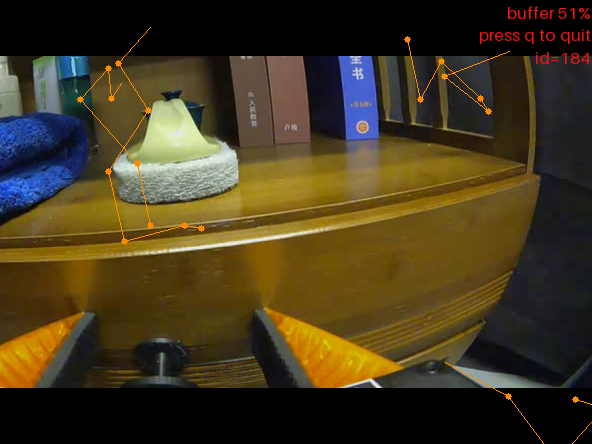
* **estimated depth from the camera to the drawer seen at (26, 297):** 10cm
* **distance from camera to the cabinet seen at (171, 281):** 12cm
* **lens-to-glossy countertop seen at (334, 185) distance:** 18cm
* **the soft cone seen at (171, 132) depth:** 16cm
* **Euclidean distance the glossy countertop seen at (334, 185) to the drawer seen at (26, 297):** 16cm
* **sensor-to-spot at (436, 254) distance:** 16cm
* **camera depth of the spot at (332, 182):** 19cm
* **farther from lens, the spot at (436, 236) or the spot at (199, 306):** The spot at (436, 236)
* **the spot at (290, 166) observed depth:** 23cm
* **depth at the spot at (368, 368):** 10cm
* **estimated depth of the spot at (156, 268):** 12cm
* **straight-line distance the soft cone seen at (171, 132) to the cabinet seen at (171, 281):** 9cm
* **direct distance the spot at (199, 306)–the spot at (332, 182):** 10cm
